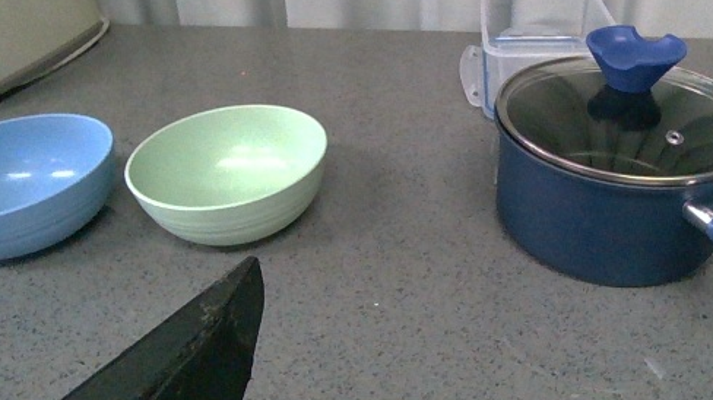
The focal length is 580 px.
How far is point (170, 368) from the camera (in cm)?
7.2
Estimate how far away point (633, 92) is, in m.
0.372
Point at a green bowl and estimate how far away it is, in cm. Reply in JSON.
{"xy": [228, 171], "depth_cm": 45.9}
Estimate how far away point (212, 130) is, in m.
0.454
